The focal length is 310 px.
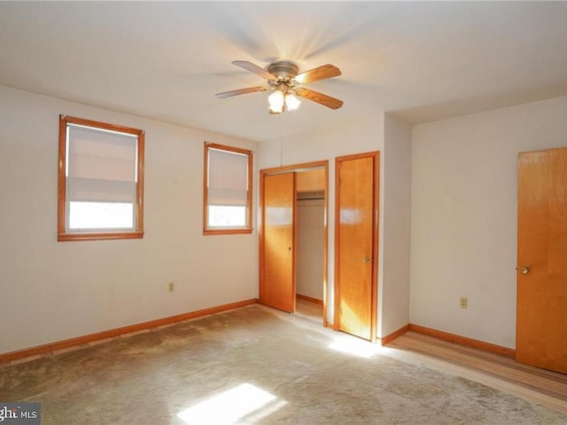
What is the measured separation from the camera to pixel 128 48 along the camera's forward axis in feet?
7.09

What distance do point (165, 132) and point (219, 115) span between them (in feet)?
2.86

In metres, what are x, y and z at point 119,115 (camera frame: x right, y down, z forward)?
(-1.89, -1.13, 3.60)

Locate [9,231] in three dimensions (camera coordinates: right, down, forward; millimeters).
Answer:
(-2581, 183, 2968)

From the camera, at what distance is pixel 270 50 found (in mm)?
2132

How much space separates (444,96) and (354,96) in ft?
2.79

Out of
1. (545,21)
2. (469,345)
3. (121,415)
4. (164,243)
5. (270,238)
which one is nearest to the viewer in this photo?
(545,21)

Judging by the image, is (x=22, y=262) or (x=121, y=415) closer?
(x=121, y=415)

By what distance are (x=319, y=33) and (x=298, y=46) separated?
0.19 meters

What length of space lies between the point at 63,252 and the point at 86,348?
40.1 inches

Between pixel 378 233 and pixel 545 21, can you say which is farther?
pixel 378 233

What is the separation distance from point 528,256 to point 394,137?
181 cm

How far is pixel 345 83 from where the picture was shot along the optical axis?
265 cm

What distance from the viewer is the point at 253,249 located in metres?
4.95

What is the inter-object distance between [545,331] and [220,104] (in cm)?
386

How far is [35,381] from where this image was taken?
102 inches

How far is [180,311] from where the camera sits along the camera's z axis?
13.5 feet

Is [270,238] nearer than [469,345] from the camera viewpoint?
No

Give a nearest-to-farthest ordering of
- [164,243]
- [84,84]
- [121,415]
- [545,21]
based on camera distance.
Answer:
[545,21]
[121,415]
[84,84]
[164,243]

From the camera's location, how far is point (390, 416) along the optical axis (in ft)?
7.02

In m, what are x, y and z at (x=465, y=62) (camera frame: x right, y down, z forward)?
(1.36, -1.12, 2.24)

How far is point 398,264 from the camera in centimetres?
366

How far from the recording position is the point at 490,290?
324 centimetres
